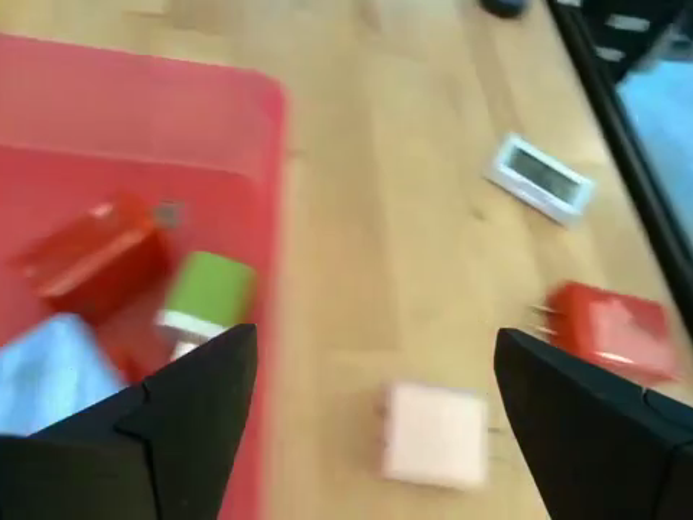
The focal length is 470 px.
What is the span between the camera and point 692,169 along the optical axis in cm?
170.4

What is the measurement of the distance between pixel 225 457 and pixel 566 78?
41.3cm

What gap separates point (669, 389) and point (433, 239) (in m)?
0.159

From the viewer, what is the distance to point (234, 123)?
0.814 ft

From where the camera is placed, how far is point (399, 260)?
27.1 centimetres

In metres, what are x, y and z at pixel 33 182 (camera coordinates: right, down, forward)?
(-0.169, -0.042, 0.245)

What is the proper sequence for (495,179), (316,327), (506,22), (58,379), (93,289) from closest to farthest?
1. (58,379)
2. (93,289)
3. (316,327)
4. (495,179)
5. (506,22)

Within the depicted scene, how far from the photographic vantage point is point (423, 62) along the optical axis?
36.1 cm

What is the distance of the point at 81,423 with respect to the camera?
0.060 metres

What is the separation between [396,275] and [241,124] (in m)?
0.118

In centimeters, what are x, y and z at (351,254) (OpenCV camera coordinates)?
(0.3, -0.3, 26.6)

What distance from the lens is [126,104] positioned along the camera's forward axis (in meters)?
0.235

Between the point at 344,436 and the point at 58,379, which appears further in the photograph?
the point at 344,436

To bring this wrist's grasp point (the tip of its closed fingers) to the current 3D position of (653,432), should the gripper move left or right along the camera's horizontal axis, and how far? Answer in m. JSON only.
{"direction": "right", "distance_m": 0.034}

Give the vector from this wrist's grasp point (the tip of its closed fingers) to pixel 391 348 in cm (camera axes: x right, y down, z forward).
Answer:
(1.7, 2.6, 13.5)

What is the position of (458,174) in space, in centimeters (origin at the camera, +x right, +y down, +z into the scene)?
(7.4, -5.7, 31.4)

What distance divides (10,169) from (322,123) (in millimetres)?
183

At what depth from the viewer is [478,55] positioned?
1.250 feet

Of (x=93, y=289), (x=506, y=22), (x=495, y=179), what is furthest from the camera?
(x=506, y=22)

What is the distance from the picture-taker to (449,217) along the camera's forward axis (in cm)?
29.5

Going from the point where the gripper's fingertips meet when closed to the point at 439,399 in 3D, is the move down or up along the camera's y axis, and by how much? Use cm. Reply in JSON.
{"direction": "down", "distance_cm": 4.2}

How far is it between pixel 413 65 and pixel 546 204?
14.5 cm

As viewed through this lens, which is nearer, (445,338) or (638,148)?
(445,338)

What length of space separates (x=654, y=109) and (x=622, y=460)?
2.191 metres

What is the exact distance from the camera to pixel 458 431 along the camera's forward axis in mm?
204

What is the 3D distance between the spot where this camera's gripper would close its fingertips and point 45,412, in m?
0.116

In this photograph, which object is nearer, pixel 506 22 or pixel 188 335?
pixel 188 335
